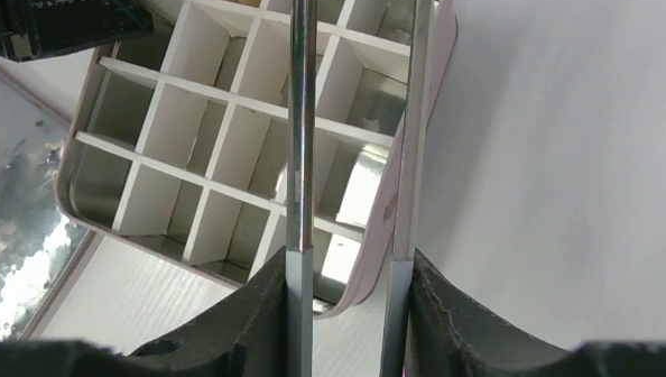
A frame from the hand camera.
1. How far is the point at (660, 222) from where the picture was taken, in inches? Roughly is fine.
10 inches.
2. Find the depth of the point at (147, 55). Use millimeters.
294 millimeters.
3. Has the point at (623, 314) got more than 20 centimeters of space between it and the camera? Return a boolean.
True
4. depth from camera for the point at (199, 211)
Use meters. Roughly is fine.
0.26 meters.
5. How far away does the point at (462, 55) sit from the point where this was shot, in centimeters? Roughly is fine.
29 centimeters.
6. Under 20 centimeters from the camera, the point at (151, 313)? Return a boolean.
False
